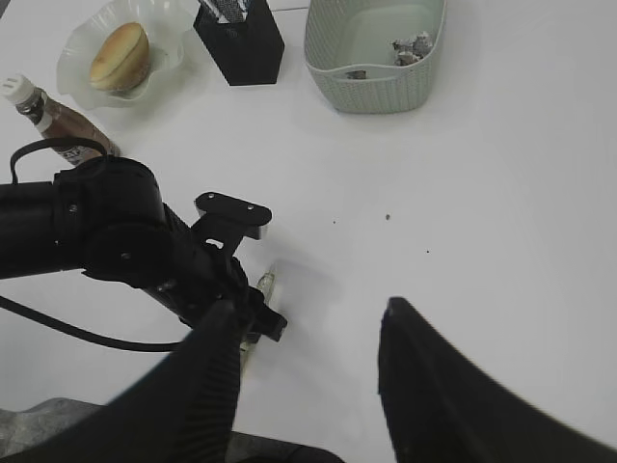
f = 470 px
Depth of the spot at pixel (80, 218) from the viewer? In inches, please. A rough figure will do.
Approximately 11 in
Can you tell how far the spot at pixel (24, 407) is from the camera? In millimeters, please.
Approximately 541 mm
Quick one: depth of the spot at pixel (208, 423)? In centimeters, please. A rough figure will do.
Approximately 9 cm
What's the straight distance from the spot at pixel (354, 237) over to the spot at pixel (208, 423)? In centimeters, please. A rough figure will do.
Approximately 44 cm
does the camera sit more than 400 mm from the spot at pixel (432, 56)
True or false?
True
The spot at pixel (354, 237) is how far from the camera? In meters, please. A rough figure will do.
Approximately 0.52 m
